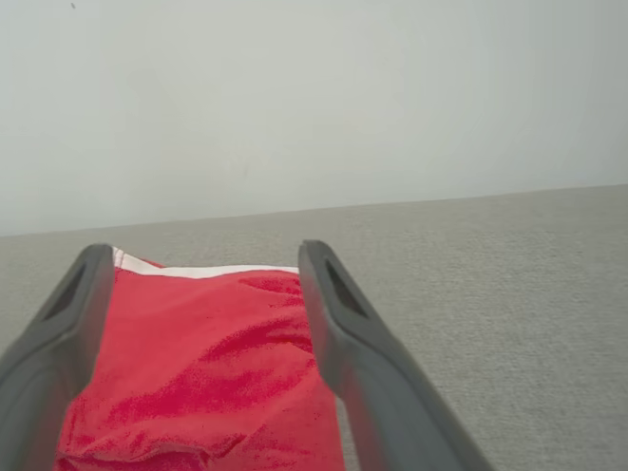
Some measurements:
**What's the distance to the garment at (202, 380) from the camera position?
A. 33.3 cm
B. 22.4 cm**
B

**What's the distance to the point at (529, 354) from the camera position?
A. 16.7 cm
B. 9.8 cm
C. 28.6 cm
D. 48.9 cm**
C

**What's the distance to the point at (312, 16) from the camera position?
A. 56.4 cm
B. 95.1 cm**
A

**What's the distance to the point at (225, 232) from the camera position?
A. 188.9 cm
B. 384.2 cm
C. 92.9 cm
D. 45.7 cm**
D

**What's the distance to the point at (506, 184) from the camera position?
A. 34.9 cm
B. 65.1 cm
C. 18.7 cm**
B

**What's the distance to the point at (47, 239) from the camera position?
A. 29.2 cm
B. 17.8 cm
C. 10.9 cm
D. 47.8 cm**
D

